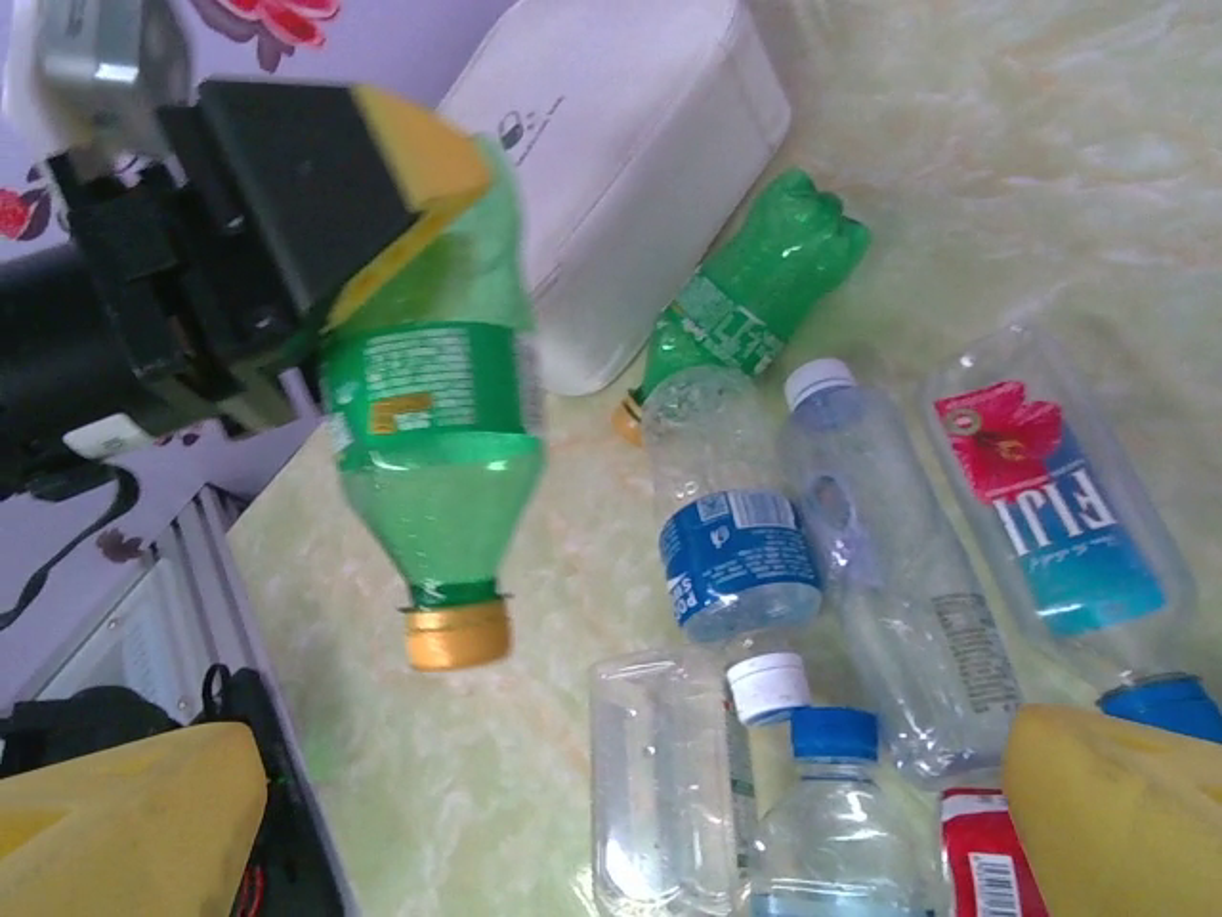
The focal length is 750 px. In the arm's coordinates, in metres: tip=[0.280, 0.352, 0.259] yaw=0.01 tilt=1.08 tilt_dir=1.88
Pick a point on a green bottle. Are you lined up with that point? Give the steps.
Green bottle: at (795, 249)
Going straight down, the gripper lands at: (933, 858)
Gap right in the image ≈ 0.002 m
Gap up in the image ≈ 0.258 m
Image right, in the arm's axes = (cos(yaw), sin(yaw)) = (cos(0.01), sin(0.01)) = (1.000, 0.010)
Image up, in the arm's axes = (-sin(yaw), cos(yaw)) = (-0.010, 1.000)
Move = gap right × image right + gap up × image up = 0.002 × (1.000, 0.010) + 0.258 × (-0.010, 1.000) = (-0.001, 0.258) m
Target = tip + move = (0.280, 0.352) + (-0.001, 0.258) = (0.279, 0.610) m
Distance to move = √((-0.001)² + 0.258²) = 0.258 m
Lined up (within 0.02 m)? 0.258 ≥ 0.02, so no
